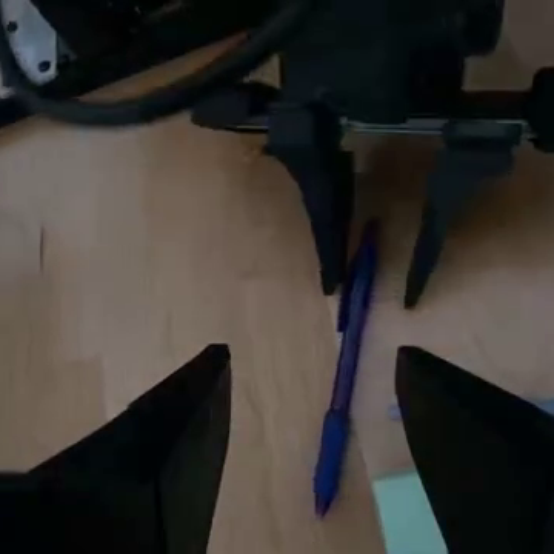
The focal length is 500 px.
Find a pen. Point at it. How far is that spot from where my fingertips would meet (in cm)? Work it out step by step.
Where the fingertips would meet: at (311, 368), depth: about 11.0 cm
Pen: at (356, 294), depth: about 25.1 cm
Forward = object depth - fingertip depth = 25.1 - 11.0 = 14.1 cm
Right of the fingertips: about 3.6 cm
Down from the fingertips: about -1.3 cm
Total distance = sqrt(forward^2 + right^2 + down^2) = sqrt(14.1^2 + 3.6^2 + (-1.3)^2) = 14.6 cm
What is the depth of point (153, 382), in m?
0.272
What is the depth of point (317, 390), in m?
0.245
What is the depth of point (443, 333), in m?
0.237
